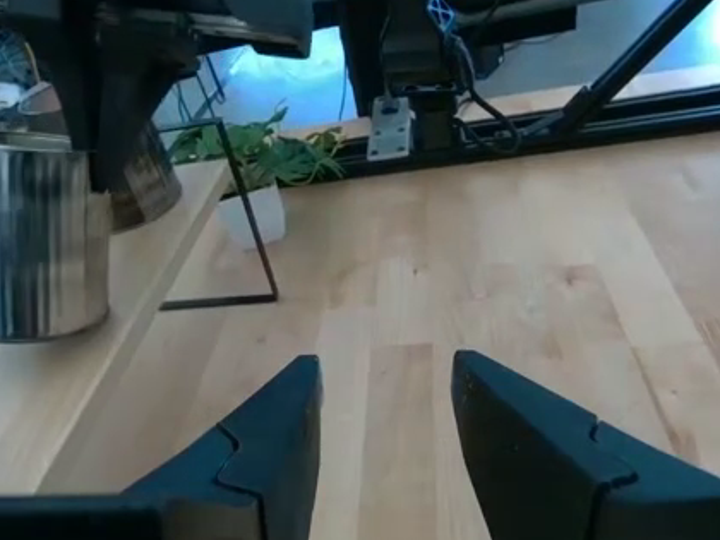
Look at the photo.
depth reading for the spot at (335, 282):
51.9 cm
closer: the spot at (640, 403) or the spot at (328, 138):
the spot at (640, 403)
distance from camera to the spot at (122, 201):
35.3 cm
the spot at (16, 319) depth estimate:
23.9 cm
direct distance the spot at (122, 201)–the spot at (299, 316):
19.0 cm
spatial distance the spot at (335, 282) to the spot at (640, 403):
26.6 cm
